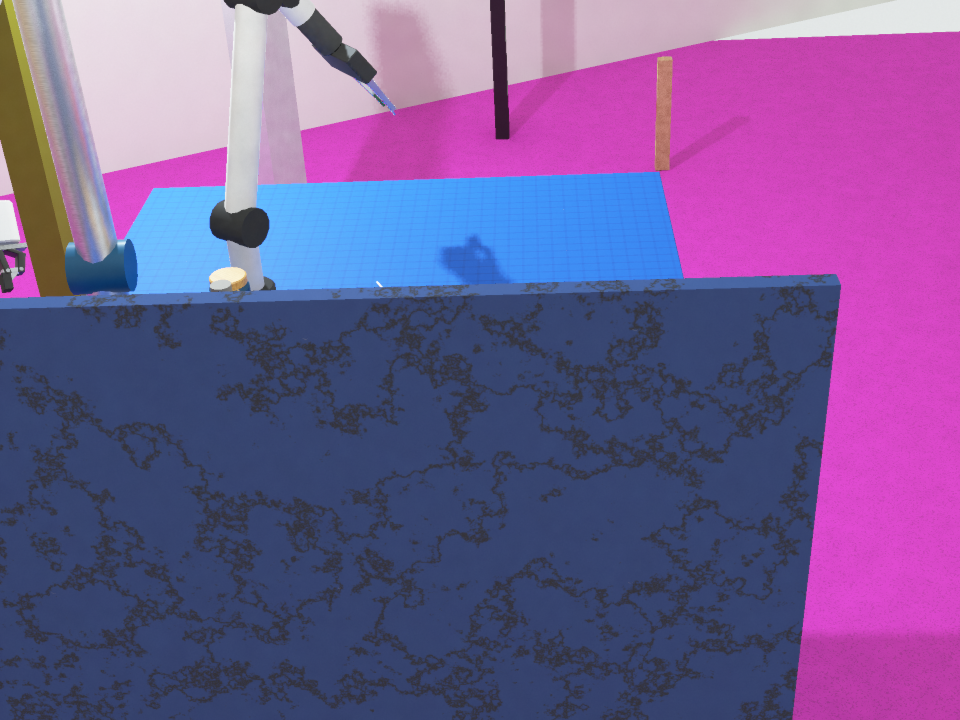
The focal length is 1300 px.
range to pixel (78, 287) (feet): 6.5
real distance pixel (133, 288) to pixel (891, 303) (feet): 8.6
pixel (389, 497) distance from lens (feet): 4.0
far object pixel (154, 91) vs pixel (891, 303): pixel (154, 91)
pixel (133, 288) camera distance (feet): 6.6
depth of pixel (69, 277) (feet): 6.4
